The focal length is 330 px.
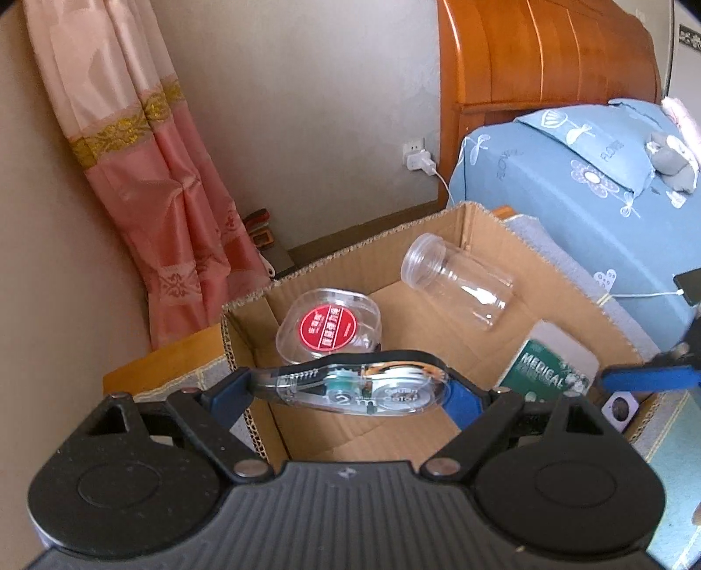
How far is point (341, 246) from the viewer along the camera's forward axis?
1.098 m

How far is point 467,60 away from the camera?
2.121 ft

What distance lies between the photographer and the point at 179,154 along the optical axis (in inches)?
18.46

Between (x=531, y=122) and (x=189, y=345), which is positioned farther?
(x=531, y=122)

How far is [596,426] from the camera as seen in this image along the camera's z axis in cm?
6.2

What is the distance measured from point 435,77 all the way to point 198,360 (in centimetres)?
100.6

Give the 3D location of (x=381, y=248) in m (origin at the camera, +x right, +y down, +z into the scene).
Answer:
(0.029, -0.038, 0.275)

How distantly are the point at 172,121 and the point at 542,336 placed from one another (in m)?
0.569

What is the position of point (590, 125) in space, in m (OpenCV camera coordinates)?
(0.689, -0.477, 0.638)

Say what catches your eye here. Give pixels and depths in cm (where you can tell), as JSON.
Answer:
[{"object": "clear jar", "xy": [460, 281]}, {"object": "charging cable", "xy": [656, 294]}, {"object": "pink curtain", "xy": [154, 176], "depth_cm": 45.4}, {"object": "blue-covered bed", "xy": [592, 184], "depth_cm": 59.1}, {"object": "red label", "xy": [329, 329], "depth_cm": 23.6}, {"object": "wooden headboard", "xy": [548, 66], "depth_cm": 71.2}]

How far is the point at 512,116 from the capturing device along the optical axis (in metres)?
0.797

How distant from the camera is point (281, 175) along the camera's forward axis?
2.921 ft

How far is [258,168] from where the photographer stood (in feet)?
2.774

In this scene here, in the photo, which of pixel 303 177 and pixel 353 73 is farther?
pixel 303 177

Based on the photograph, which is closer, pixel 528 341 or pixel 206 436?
pixel 206 436

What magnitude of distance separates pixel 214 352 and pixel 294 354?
0.116 m

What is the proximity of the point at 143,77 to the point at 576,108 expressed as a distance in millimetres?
1137

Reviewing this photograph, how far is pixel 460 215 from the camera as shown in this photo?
29.4 cm
